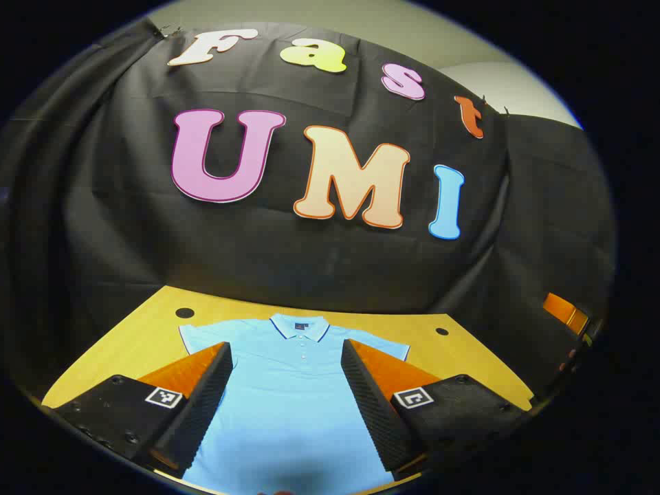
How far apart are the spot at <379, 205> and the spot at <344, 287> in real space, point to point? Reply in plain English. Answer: Straight-line distance, the spot at <379, 205> to the spot at <344, 287>: 29.2 cm.
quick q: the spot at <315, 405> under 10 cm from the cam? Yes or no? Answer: No.
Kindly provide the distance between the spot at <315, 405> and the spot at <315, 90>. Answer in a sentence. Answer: The estimated distance from the spot at <315, 90> to the spot at <315, 405> is 85.5 cm.
